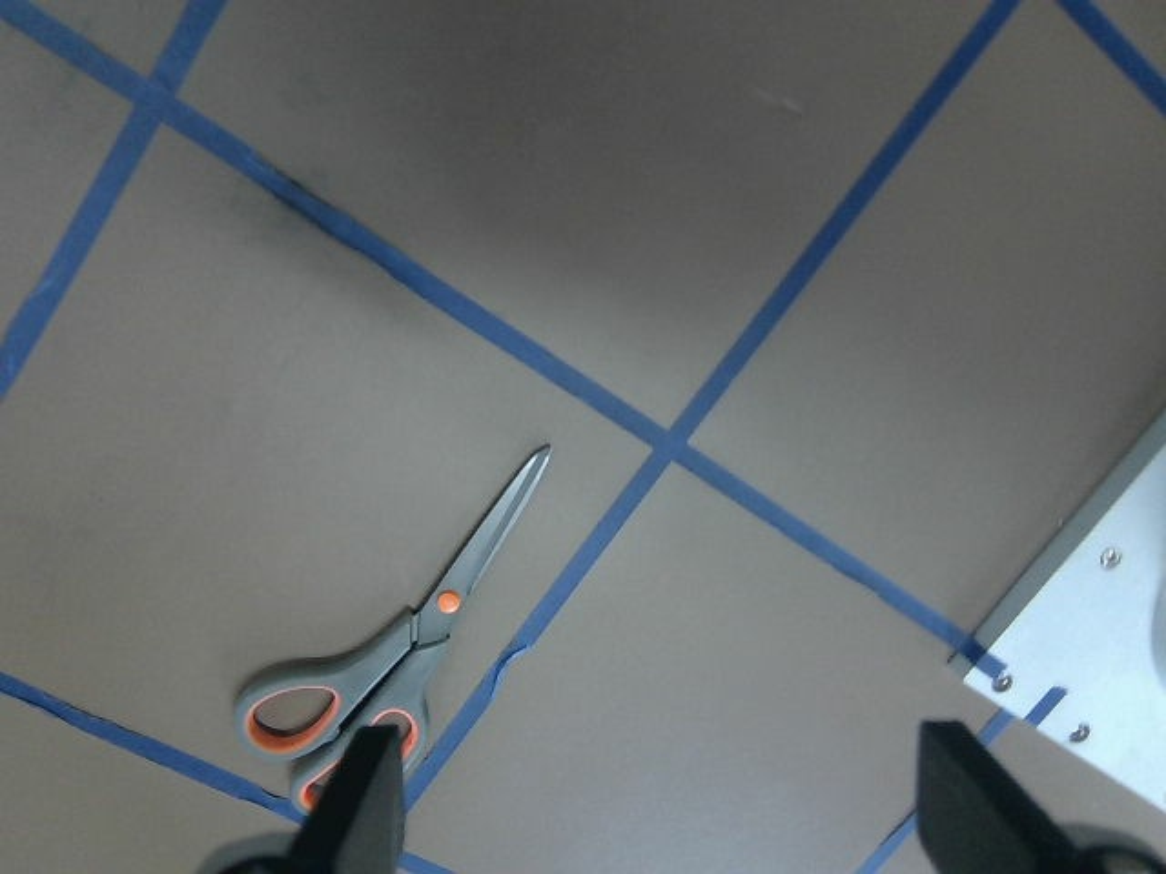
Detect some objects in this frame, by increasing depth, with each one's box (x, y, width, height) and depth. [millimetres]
- gray scissors: [235, 446, 315, 366]; 371 mm
- white metal plate: [966, 417, 200, 393]; 411 mm

